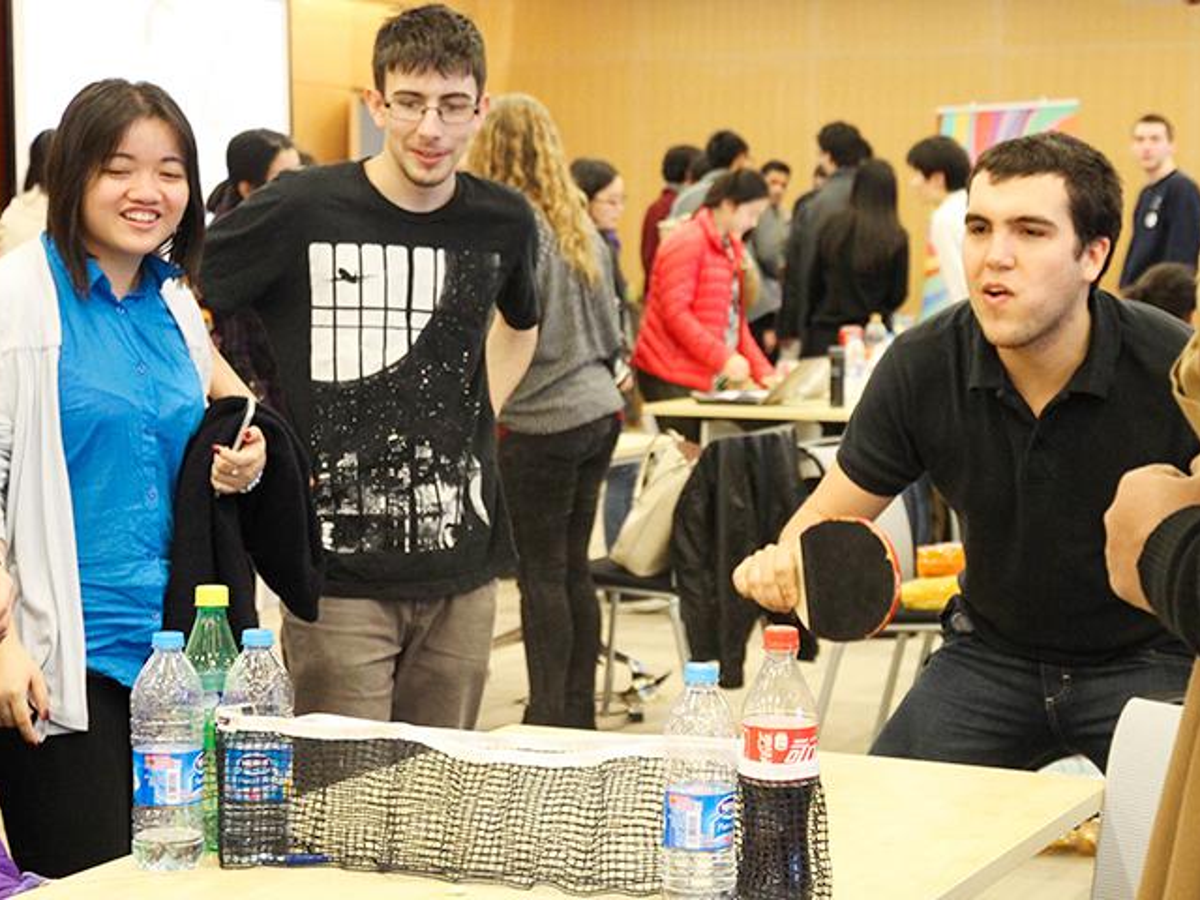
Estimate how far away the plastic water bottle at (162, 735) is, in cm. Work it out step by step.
Edges: (165, 631), (168, 870)
True span ≈ 27.8 cm
Apparent span = √((168 - 165)² + (870 - 631)²) = 239 px
Focal length ≈ 1950 px
Depth = focal length · true span / apparent span = 1950 · 27.8 / 239 = 226.8 cm
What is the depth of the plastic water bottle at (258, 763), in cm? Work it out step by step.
Edges: (254, 629), (254, 866)
True span ≈ 27.2 cm
Apparent span = 866 - 629 = 237 px
Depth = focal length · true span / apparent span = 1950 · 27.2 / 237 = 223.8 cm
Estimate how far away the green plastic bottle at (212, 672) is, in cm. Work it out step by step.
Edges: (212, 584), (212, 854)
True span ≈ 35.0 cm
Apparent span = 854 - 584 = 270 px
Depth = focal length · true span / apparent span = 1950 · 35.0 / 270 = 252.8 cm
